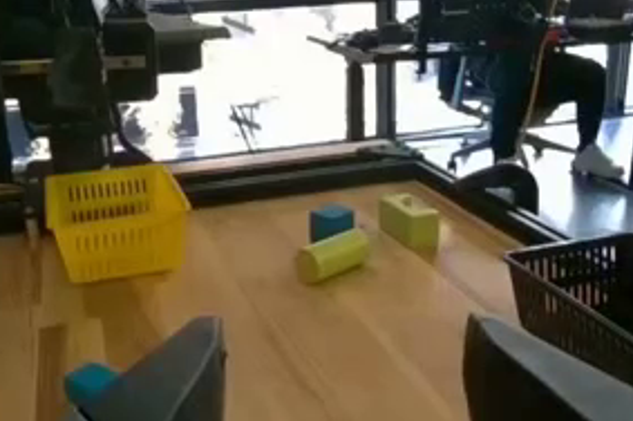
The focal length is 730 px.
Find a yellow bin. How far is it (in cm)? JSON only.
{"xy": [104, 251], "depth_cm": 58.9}
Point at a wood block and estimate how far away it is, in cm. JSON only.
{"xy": [408, 218], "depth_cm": 64.8}
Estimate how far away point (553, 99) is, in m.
3.094
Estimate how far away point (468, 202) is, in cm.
73.3
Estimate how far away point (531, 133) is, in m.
3.668
